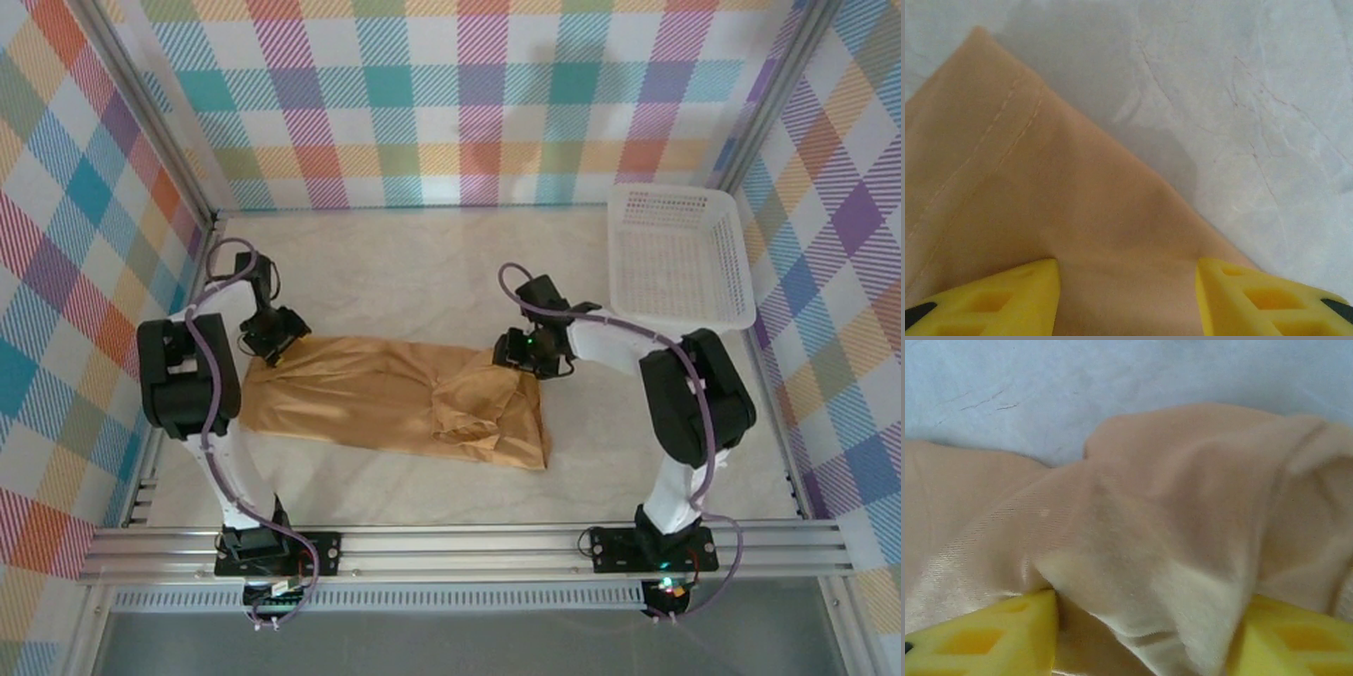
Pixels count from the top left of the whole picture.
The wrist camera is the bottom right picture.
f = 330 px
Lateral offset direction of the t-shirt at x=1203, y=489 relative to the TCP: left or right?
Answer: right
